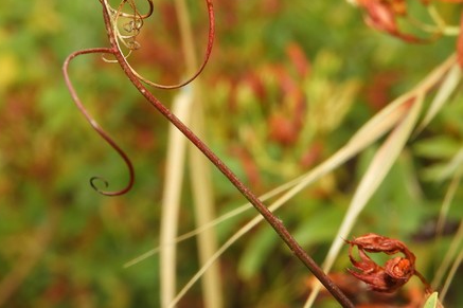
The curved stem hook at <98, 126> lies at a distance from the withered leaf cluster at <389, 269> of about 5.8 cm.
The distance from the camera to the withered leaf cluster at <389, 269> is 23.7 cm.
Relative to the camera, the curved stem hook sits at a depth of 24.9 cm.
